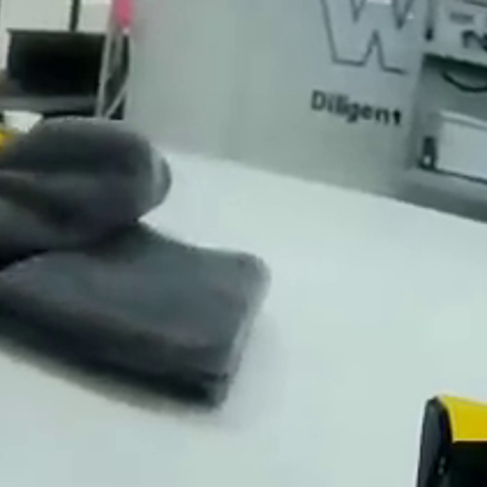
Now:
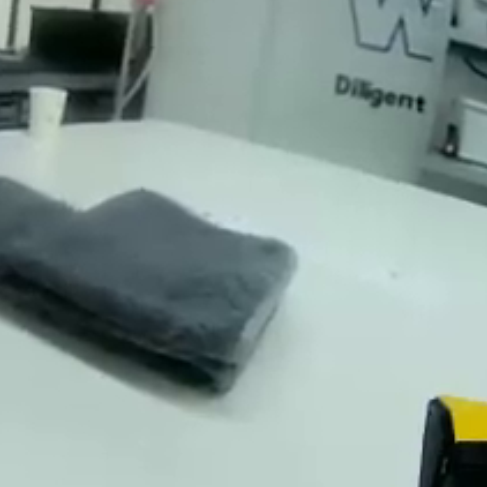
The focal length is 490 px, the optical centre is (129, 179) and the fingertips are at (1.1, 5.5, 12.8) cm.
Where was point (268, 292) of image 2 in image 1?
[247, 306]
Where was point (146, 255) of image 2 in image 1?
[126, 273]
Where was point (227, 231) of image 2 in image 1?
[204, 248]
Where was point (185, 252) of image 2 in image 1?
[164, 269]
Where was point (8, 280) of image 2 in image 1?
out of view
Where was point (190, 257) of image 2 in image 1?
[169, 274]
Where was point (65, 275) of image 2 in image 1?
[49, 296]
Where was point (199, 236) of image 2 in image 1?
[177, 254]
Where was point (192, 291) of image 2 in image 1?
[175, 308]
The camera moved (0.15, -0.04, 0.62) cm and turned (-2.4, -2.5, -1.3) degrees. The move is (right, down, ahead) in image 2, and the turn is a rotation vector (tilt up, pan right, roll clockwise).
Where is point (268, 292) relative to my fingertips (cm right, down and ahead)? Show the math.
Match in image 1: (247, 306)
Lens distortion: small
With the camera's turn undone = (247, 306) rotated by (2.4, 2.5, 1.3) degrees = (266, 289)
Disparity in y = 289 - 292 = -3 px, too small to triangulate
Depth by eye ≈ 28.1 cm
Right of the camera ≈ 8.4 cm
Down from the camera ≈ 6.8 cm
Offset = (right, down, depth) - fingertips = (8.4, 6.8, 28.1) - (1.1, 5.5, 12.8) = (7.3, 1.3, 15.3) cm
Between the fingers? no
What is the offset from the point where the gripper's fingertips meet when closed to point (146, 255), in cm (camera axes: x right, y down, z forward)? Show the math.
Match in image 1: (126, 273)
Lens distortion: small
With the camera's turn undone = (126, 273) rotated by (2.4, 2.5, 1.3) degrees = (145, 252)
Disparity in y = 252 - 255 = -3 px, too small to triangulate
Depth by eye ≈ 32.9 cm
Right of the camera = (x - centre x) · depth / focal length = (146 - 129) · 32.9 / 490 = 1.1 cm
Down from the camera = (y - centre y) · depth / focal length = (255 - 179) · 32.9 / 490 = 5.1 cm
Offset = (right, down, depth) - fingertips = (1.1, 5.1, 32.9) - (1.1, 5.5, 12.8) = (0.0, -0.4, 20.1) cm
Between the fingers? no
